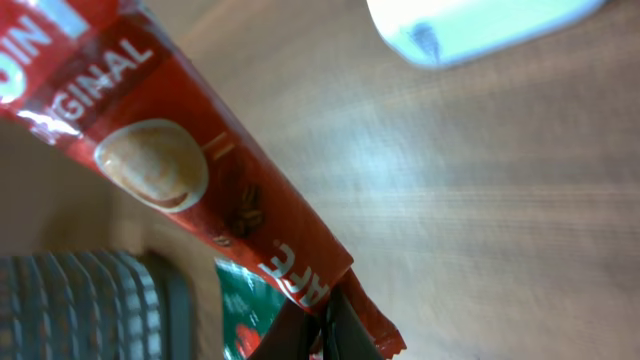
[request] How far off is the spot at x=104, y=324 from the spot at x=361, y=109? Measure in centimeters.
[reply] 37.7 cm.
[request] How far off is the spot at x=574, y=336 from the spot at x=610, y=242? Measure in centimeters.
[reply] 5.0 cm.
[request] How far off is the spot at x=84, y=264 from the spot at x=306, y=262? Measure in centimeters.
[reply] 47.5 cm.
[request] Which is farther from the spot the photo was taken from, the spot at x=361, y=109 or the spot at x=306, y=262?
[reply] The spot at x=361, y=109.
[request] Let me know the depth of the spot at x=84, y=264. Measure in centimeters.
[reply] 42.2 cm.
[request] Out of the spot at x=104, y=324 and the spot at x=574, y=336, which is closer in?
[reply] The spot at x=574, y=336.
